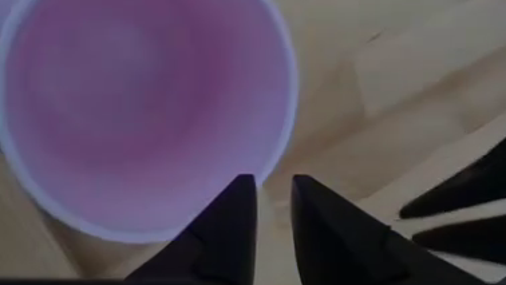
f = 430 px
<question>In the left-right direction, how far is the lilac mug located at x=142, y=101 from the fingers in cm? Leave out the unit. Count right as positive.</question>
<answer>-5.2</answer>
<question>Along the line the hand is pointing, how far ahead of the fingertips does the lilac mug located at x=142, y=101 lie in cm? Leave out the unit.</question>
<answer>9.5</answer>
